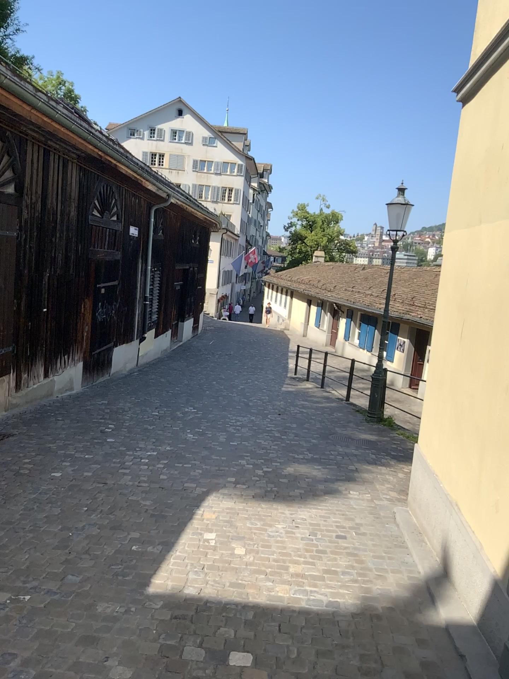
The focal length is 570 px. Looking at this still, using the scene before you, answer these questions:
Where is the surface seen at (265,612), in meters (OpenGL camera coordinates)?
(0.05, -1.44, -2.97)

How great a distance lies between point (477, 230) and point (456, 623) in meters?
2.43

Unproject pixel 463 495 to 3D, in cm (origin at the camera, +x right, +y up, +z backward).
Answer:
(124, -95, -338)

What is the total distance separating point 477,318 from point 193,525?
2445mm

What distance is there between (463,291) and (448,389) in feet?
2.27

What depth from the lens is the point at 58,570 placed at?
3299 mm

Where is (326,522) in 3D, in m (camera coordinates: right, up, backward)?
(0.54, -1.43, -4.38)

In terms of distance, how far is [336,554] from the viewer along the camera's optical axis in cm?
382

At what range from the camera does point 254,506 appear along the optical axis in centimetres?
461

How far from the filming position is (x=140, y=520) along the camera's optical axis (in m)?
4.19

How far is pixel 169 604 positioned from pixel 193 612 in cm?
15

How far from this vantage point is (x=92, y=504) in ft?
14.6

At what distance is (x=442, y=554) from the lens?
3607 mm

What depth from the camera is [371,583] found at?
11.3 feet

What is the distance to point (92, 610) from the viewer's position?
2.86m

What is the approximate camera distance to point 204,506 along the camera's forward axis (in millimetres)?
4555
